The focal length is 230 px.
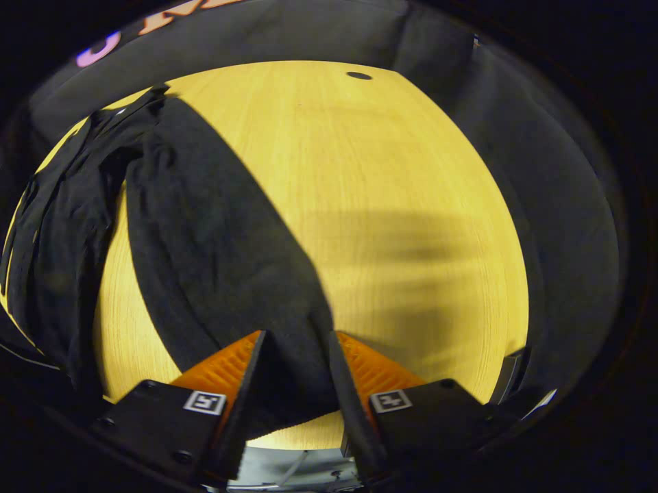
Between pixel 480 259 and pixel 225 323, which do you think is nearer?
pixel 225 323

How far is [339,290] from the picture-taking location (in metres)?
0.17

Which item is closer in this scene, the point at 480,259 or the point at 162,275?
the point at 162,275

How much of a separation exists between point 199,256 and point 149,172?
146 millimetres

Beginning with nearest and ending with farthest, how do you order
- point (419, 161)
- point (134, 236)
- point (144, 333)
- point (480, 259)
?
point (144, 333) → point (134, 236) → point (480, 259) → point (419, 161)

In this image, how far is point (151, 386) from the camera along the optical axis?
1.91 inches

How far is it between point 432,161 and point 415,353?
0.24 metres

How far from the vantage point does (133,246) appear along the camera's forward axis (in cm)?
15.0

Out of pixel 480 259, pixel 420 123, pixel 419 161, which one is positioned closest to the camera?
pixel 480 259

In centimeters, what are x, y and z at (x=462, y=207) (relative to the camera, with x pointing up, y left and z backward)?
(5.3, -15.1, -22.0)

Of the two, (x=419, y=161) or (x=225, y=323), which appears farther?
(x=419, y=161)

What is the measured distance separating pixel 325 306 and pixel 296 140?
0.20 meters

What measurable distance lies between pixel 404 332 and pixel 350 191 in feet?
0.48

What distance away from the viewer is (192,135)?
0.21 metres

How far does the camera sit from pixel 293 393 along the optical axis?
4.78 inches

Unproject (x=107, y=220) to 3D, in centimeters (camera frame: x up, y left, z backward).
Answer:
(4.2, 23.0, -15.1)

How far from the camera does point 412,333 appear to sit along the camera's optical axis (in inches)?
6.31

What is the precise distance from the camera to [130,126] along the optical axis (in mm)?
201

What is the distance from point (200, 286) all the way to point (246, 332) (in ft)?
0.18

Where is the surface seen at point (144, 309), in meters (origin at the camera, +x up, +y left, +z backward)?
(-0.058, 0.155, -0.137)

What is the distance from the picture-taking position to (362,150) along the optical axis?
231mm

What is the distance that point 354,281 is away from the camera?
17.2 centimetres

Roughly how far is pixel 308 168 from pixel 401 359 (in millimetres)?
209
